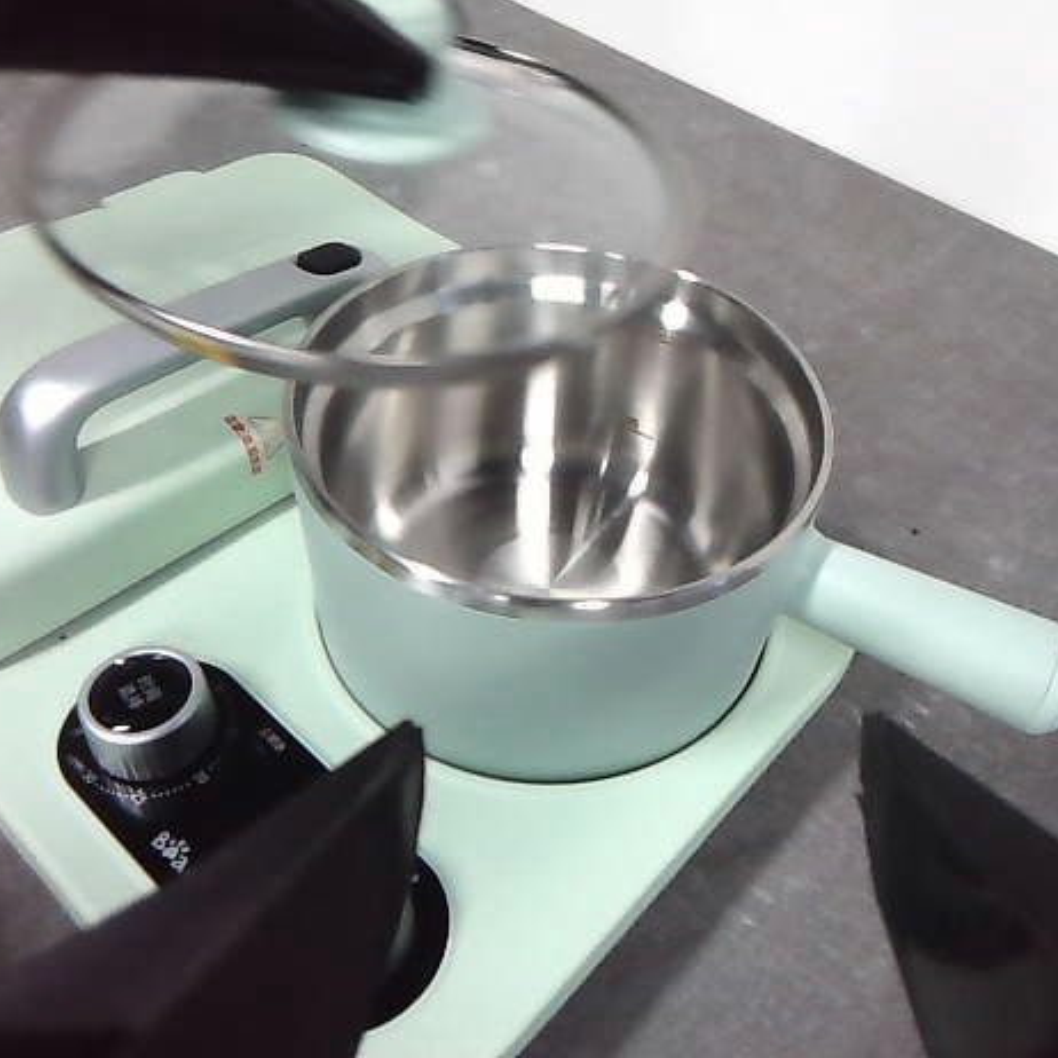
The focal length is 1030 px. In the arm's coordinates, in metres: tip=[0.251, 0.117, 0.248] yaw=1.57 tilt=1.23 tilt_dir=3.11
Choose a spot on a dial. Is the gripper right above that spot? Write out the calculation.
Dial: pixel (145, 711)
Spot straight below the gripper: below the picture
Error right in the picture ≈ -0.123 m
Error up in the picture ≈ 0.103 m
Picture right, in the arm's axes = (cos(yaw), sin(yaw)) = (cos(1.57), sin(1.57)) = (0.001, 1.000)
Picture up, in the arm's axes = (-sin(yaw), cos(yaw)) = (-1.000, 0.001)
Move = error right * picture right + error up * picture up = -0.123 * (0.001, 1.000) + 0.103 * (-1.000, 0.001) = (-0.103, -0.123) m
Target = tip + move = (0.251, 0.117) + (-0.103, -0.123) = (0.148, -0.006) m
Distance to move = sqrt((-0.103)^2 + (-0.123)^2) = 0.160 m
Lined up (within 0.02 m)? 0.160 >= 0.02, so no
